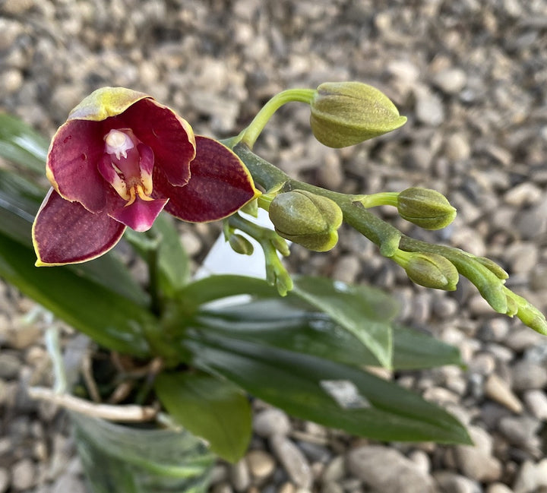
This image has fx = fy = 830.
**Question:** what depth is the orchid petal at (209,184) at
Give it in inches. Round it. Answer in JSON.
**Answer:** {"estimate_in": 8}

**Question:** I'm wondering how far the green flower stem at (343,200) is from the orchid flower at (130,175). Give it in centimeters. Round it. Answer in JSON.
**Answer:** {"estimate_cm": 5}

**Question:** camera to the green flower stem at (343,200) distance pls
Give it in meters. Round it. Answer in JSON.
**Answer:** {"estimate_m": 0.21}

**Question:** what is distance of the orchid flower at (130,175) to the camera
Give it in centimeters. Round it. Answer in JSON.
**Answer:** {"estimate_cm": 21}

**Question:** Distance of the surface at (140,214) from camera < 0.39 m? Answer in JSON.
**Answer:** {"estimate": true}

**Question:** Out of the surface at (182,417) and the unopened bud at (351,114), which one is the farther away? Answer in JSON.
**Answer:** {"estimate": "surface at (182,417)"}

